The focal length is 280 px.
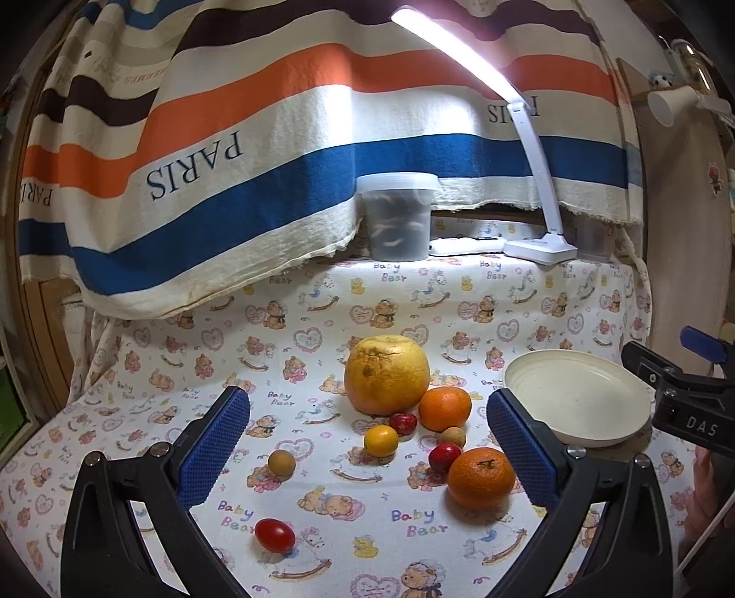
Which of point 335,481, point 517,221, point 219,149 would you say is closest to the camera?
point 335,481

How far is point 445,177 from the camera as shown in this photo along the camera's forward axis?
1.153 ft

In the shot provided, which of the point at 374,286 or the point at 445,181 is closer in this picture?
the point at 374,286

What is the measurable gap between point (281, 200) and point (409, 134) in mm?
216

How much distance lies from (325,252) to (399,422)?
0.187 m

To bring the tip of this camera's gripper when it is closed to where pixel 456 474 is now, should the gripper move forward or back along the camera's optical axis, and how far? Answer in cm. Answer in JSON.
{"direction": "forward", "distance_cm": 3.3}

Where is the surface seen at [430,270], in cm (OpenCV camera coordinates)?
(7.6, -4.3, 32.5)

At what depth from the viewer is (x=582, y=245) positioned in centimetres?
36.9

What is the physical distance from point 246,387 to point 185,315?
0.420 ft

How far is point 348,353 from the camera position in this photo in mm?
350

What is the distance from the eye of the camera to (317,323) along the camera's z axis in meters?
0.339

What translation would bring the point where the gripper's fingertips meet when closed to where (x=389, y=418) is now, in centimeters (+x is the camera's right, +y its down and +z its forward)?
(2.3, 7.0, 12.0)

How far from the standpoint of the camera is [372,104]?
32.4 cm

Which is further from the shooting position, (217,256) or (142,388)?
(142,388)

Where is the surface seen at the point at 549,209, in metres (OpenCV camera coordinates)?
(0.285, -0.151, 0.352)

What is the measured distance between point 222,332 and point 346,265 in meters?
0.183

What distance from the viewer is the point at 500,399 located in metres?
0.092

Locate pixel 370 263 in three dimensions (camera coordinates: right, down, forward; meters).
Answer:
(0.006, -0.051, 0.329)

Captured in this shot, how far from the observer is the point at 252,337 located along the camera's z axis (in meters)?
0.338

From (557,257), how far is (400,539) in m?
0.372

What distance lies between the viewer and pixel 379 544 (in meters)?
0.136

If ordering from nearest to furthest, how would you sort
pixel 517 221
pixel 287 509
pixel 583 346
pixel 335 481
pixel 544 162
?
pixel 287 509 < pixel 335 481 < pixel 544 162 < pixel 583 346 < pixel 517 221

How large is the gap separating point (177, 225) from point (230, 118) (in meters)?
0.136

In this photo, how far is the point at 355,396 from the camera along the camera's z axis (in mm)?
261

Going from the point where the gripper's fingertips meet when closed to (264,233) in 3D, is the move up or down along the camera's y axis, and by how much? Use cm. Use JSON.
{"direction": "up", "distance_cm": 11.0}

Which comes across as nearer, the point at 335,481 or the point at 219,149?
the point at 335,481

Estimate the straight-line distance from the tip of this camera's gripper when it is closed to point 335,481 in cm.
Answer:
12.6
